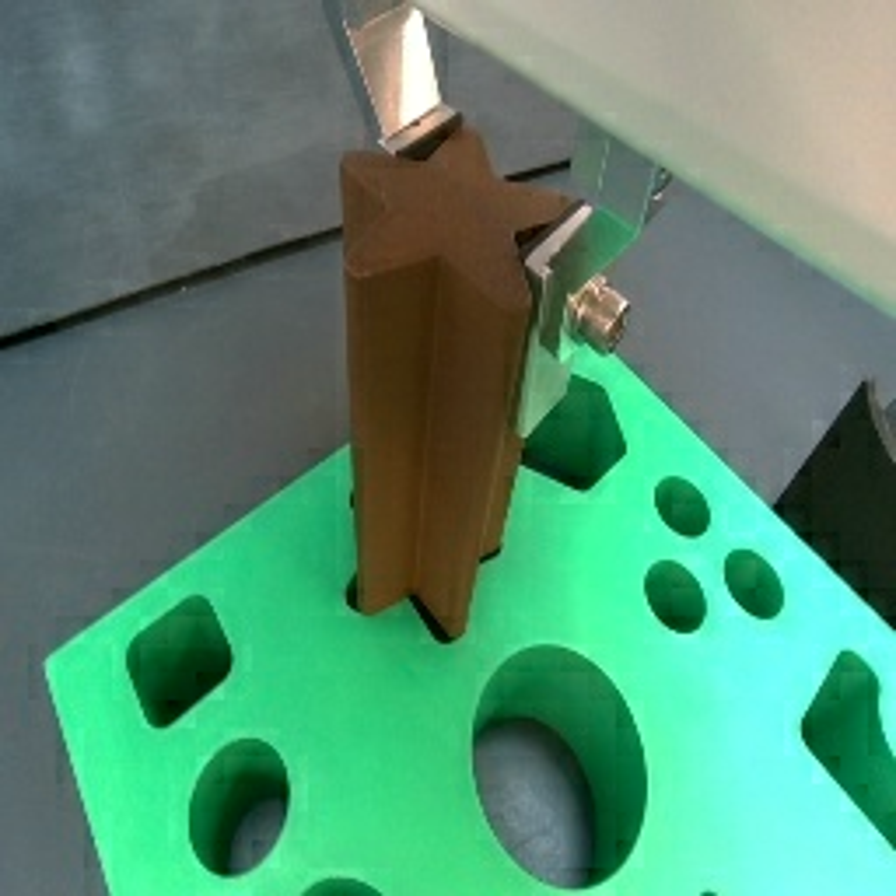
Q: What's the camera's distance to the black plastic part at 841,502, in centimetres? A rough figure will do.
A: roughly 24 centimeters
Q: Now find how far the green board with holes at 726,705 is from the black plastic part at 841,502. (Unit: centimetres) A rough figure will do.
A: roughly 12 centimeters
